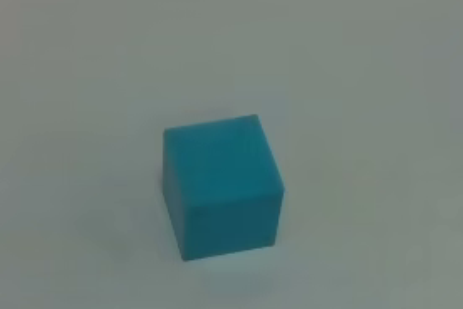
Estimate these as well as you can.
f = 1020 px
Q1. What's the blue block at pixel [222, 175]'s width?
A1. Around 4.9 cm.

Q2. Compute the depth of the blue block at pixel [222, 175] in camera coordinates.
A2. Around 40.7 cm.

